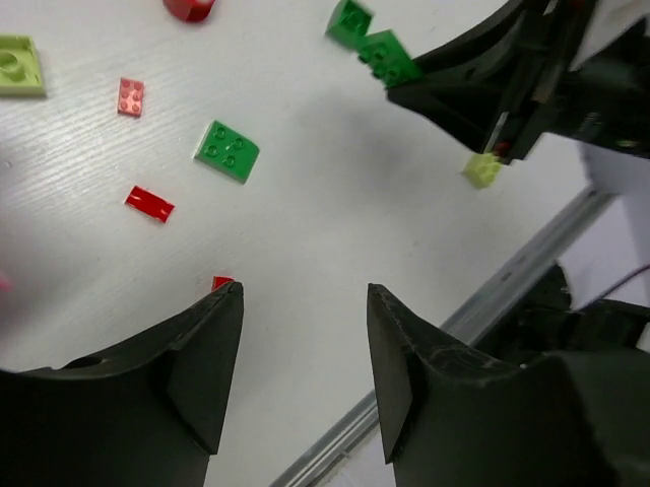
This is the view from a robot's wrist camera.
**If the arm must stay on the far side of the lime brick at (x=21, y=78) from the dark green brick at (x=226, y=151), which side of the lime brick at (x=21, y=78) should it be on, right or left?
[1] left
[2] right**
[1] left

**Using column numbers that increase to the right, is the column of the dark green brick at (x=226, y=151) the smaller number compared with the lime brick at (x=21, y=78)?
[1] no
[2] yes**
[1] no

